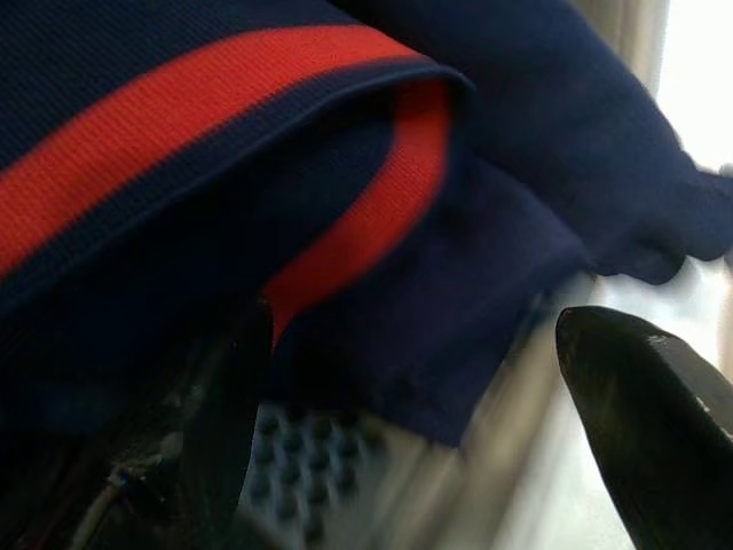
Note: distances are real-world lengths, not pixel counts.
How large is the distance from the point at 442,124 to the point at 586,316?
0.050 m

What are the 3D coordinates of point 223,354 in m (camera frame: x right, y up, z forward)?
(-0.023, -0.012, 0.072)

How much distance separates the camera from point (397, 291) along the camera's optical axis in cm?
11.2

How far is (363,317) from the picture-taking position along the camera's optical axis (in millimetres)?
112

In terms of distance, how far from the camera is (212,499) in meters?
0.067

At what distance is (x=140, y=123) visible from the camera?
0.068 m

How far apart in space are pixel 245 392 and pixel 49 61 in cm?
5.8

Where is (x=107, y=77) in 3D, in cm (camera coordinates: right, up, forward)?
(-3.7, 2.7, 6.5)

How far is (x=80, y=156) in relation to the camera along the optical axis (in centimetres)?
6.5

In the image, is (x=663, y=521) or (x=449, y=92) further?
(x=449, y=92)

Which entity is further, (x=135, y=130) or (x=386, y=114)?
(x=386, y=114)

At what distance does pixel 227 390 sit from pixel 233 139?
3.8 centimetres

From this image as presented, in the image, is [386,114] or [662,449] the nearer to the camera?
[662,449]

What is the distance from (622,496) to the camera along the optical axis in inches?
2.94

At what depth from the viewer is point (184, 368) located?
6.7 centimetres

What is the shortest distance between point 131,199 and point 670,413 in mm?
80

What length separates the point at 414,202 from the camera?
4.00 inches

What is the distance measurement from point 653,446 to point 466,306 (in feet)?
0.166

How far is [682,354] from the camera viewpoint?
7.0 centimetres

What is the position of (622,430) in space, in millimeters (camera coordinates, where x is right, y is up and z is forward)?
(41, -26, 76)
